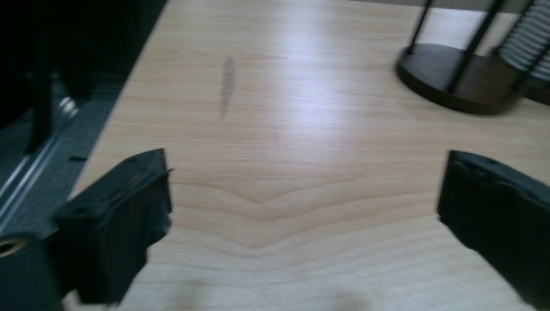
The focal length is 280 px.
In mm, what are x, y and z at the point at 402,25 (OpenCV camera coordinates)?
(165, -169, 362)

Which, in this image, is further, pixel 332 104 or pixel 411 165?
pixel 332 104

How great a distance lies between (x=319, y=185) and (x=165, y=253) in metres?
0.085

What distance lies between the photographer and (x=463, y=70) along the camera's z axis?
21.4 cm

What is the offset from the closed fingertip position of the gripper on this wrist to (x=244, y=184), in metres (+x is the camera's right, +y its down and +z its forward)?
(-0.026, 0.008, 0.039)

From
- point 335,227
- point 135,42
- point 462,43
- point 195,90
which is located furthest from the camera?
point 135,42

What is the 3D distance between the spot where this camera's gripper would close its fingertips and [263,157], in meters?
0.058

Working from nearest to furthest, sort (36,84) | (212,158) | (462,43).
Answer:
(212,158)
(462,43)
(36,84)

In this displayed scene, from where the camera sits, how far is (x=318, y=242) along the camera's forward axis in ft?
0.434

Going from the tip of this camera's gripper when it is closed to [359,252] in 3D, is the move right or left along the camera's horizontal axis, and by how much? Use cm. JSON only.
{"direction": "right", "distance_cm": 3.0}

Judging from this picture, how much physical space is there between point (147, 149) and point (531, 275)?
6.68 inches

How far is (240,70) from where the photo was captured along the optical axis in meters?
0.238

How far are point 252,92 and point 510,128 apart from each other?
7.93 inches

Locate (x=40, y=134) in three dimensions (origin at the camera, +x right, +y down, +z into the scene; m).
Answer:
(-0.923, -0.085, 1.100)

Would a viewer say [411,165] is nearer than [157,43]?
Yes

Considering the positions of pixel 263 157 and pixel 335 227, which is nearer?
pixel 335 227

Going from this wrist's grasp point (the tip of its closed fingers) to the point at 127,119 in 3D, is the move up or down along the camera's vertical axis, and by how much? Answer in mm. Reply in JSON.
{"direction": "up", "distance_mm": 31}

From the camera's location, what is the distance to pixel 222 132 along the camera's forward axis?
18.1 centimetres

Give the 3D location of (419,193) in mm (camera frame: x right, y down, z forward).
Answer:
(83, 22, 160)

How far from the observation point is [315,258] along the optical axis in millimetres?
127

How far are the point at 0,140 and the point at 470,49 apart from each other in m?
1.472

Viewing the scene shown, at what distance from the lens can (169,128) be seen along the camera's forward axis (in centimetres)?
17.8

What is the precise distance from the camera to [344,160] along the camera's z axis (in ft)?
0.569

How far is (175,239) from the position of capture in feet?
0.415

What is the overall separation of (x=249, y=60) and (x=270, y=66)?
20mm

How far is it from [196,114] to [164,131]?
0.025m

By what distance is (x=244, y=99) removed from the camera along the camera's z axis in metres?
0.209
